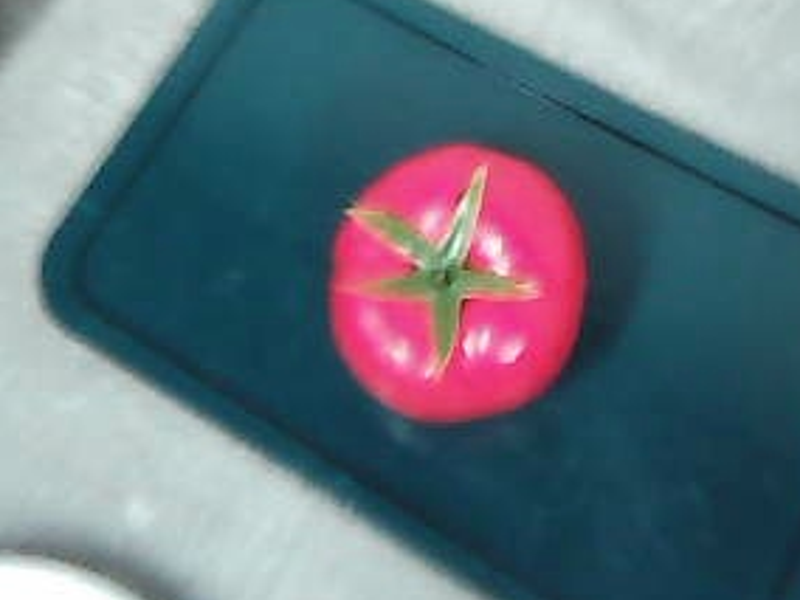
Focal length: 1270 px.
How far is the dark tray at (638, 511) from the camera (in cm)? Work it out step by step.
True span ≈ 15.6 cm
Opposite edges: (383, 519), (620, 103)
Span in the image = √((620 − 383)² + (519 − 103)²) = 479 px
Depth = focal length × true span ÷ span in the image = 1270 × 15.6 ÷ 479 = 41.4 cm
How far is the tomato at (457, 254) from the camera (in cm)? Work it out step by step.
True span ≈ 7.9 cm
Opposite edges: (457, 145), (457, 421)
Span in the image = 421 − 145 = 276 px
Depth = focal length × true span ÷ span in the image = 1270 × 7.9 ÷ 276 = 36.4 cm
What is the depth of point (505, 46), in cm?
43.8
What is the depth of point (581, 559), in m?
0.381
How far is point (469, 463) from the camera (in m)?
0.394
